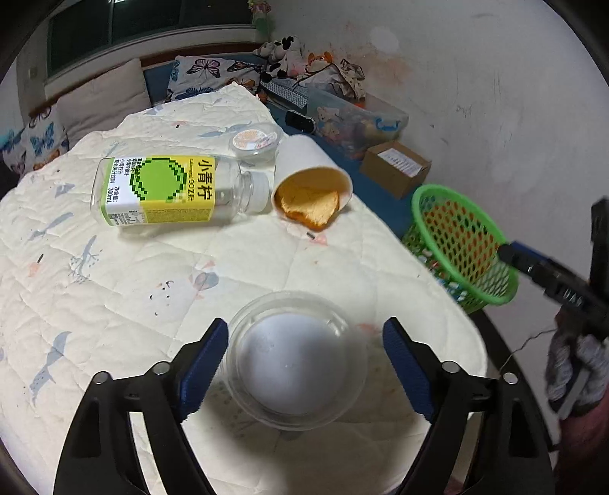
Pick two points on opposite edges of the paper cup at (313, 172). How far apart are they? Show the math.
Physical size ≈ 6.0 cm
Edge pixels: (274, 177), (342, 169)
Size in the image = √((342 - 274)² + (177 - 169)²) = 68 px
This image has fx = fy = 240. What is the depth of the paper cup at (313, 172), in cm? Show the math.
Depth = focal length · physical size / size in the image = 240 · 6.0 / 68 = 21.2 cm
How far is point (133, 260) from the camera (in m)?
0.172
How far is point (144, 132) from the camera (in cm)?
31.5
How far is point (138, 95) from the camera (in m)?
0.847
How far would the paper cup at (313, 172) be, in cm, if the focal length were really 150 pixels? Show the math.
Depth = focal length · physical size / size in the image = 150 · 6.0 / 68 = 13.2 cm
